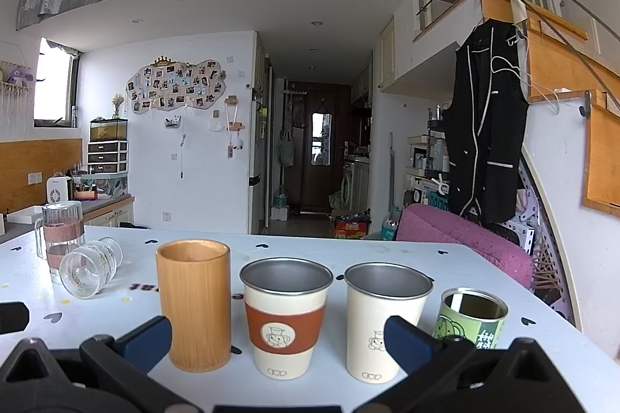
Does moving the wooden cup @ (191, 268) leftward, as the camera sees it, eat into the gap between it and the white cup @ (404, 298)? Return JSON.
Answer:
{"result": "no"}
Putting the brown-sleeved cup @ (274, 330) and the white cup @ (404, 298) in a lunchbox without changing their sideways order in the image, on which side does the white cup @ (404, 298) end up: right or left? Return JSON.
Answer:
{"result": "right"}
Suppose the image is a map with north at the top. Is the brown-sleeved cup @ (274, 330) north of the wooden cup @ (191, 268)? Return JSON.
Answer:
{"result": "no"}
